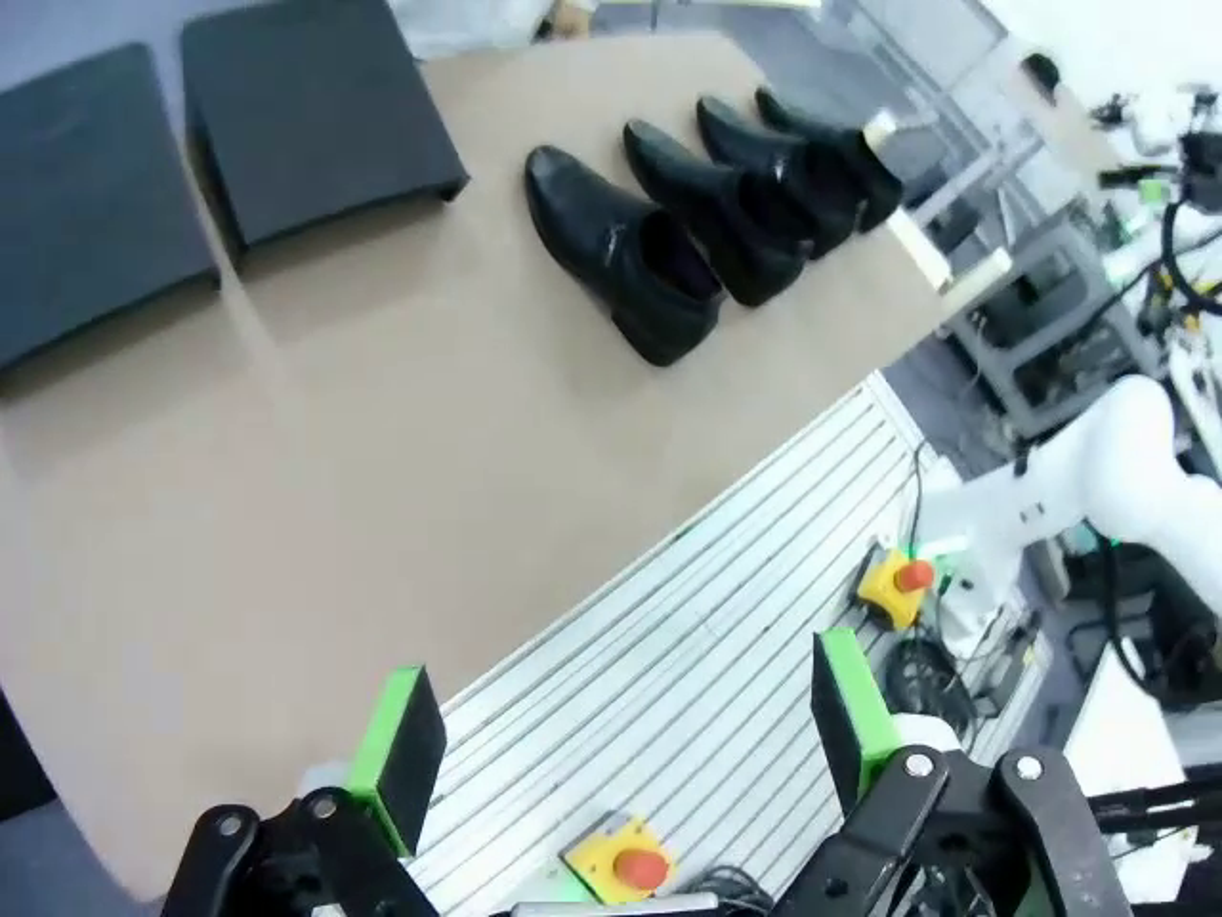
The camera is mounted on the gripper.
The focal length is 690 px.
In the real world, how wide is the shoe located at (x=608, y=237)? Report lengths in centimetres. Just about 10.3 centimetres.
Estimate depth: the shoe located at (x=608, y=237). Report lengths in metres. Maybe 0.612 metres.
